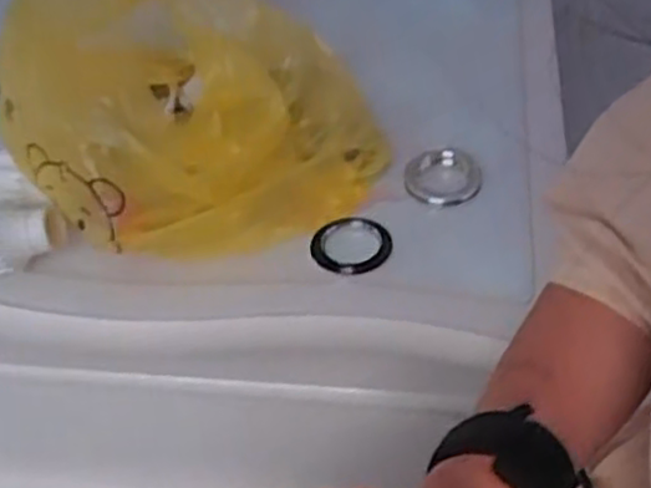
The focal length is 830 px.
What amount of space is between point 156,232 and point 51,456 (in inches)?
13.93

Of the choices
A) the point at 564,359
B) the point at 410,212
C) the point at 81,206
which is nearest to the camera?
the point at 564,359

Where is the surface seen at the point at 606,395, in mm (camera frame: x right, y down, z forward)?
(131, 70, 381)

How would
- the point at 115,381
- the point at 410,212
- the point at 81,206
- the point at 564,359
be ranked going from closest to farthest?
1. the point at 564,359
2. the point at 81,206
3. the point at 410,212
4. the point at 115,381

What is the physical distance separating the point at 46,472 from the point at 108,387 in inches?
6.78

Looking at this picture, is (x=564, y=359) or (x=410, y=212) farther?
(x=410, y=212)

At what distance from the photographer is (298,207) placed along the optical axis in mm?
669

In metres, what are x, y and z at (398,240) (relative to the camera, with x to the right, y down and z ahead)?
(0.058, -0.002, 0.653)

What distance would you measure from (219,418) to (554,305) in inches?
16.87

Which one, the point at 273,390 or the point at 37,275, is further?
the point at 273,390

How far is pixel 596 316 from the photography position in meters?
0.40

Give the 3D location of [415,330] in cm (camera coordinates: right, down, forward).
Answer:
(6.6, 6.3, 60.6)

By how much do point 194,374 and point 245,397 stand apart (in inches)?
2.02

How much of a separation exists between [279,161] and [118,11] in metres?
0.21

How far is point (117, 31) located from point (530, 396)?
545 millimetres

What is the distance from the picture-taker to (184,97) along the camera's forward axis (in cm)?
80.0

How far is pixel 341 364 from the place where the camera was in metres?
0.67

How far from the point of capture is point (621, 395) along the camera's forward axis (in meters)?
0.39

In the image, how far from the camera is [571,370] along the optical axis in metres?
0.38

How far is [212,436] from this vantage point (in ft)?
2.57

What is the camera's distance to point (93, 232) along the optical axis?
611 millimetres

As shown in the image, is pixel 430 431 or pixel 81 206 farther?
pixel 430 431

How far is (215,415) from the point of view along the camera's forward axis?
76.1 centimetres
